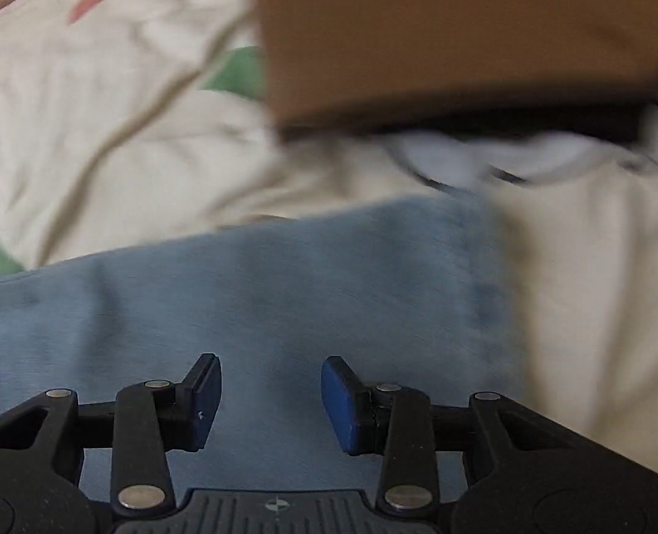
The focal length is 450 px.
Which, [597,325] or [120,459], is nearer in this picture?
[120,459]

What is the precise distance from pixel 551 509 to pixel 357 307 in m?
0.145

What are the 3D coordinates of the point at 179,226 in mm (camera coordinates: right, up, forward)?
(-79, 21, 229)

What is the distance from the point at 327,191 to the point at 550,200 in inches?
4.32

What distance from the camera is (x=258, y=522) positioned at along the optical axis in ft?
0.171

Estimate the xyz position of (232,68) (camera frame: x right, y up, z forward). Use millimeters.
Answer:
(-59, 125, 259)

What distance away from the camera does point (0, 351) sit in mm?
224

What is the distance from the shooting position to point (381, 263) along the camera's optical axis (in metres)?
0.196

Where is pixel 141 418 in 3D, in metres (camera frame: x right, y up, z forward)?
(-0.034, -0.029, 0.076)

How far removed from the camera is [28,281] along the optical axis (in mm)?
237

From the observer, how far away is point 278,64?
0.188 metres

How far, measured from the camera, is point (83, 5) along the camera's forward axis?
333 mm

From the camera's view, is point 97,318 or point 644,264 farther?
point 97,318

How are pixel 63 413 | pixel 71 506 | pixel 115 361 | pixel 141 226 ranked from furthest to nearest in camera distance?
pixel 141 226
pixel 115 361
pixel 63 413
pixel 71 506

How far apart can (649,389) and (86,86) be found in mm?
410

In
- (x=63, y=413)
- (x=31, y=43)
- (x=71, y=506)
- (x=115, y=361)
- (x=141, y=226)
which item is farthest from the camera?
(x=31, y=43)

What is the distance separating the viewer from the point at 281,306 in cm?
20.0

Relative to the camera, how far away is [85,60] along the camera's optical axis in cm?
30.2

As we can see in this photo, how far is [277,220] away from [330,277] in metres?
0.043

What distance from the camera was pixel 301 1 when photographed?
0.183 meters

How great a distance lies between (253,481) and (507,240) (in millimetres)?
159

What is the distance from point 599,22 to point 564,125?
0.057m

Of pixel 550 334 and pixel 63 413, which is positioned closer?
pixel 63 413
